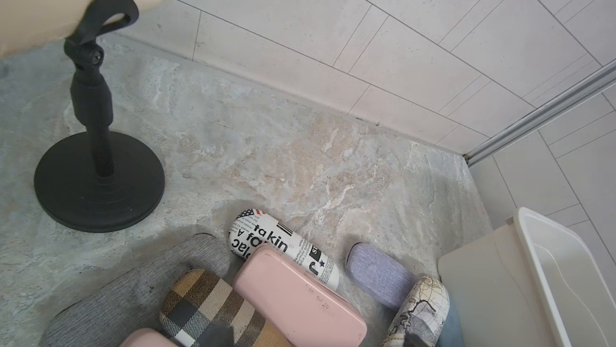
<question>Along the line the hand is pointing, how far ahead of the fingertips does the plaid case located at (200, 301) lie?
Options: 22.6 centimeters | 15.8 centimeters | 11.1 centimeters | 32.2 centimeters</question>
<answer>11.1 centimeters</answer>
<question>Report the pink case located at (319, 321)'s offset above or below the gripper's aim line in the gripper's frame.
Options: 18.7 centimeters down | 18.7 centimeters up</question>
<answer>18.7 centimeters down</answer>
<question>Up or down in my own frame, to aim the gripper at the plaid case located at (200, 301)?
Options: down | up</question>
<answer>down</answer>
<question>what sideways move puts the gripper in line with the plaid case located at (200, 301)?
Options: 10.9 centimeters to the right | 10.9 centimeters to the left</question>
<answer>10.9 centimeters to the left</answer>
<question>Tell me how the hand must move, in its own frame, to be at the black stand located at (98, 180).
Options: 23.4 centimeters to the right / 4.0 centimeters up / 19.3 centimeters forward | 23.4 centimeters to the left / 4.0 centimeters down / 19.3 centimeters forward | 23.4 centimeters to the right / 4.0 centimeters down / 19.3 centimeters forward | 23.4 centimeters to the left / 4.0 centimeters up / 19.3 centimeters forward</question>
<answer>23.4 centimeters to the left / 4.0 centimeters down / 19.3 centimeters forward</answer>
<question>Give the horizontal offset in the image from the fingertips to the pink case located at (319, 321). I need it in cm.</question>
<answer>0.1 centimeters to the left</answer>
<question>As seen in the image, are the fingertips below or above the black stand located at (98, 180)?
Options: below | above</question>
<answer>below</answer>
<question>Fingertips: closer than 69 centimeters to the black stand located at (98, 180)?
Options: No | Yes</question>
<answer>Yes</answer>
